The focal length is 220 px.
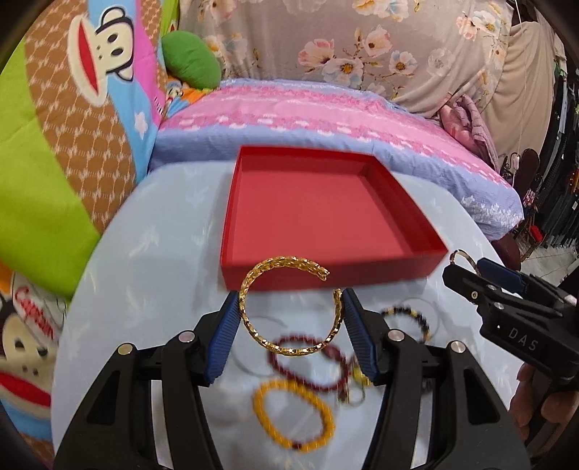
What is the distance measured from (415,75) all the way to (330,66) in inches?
19.32

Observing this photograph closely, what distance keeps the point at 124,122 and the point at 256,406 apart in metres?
0.431

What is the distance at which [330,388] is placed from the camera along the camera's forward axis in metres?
0.150

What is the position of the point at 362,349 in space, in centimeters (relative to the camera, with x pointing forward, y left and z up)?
(7.5, -2.8, -4.5)

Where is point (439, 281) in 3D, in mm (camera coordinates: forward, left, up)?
(238, -195, -60)

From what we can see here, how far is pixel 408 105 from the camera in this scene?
98.9cm

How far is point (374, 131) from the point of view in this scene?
54.6cm

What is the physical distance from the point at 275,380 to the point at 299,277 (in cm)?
9.4

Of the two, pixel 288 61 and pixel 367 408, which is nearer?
pixel 367 408

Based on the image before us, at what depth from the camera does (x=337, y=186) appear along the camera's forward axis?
1.193 feet

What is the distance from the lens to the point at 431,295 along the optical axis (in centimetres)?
22.3

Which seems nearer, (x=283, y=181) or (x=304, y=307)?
(x=304, y=307)

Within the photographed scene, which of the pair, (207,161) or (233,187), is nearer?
(233,187)

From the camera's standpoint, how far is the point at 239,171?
324mm

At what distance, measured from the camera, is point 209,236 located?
258mm

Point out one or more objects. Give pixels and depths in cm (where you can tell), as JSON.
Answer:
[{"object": "yellow bead bracelet", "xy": [293, 419]}, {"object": "dark red bead bracelet", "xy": [308, 362]}, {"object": "empty red box", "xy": [318, 217], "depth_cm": 30.1}, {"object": "gold open cuff bangle", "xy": [253, 325]}]

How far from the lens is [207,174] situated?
35.7 cm

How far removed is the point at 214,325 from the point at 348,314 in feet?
0.200
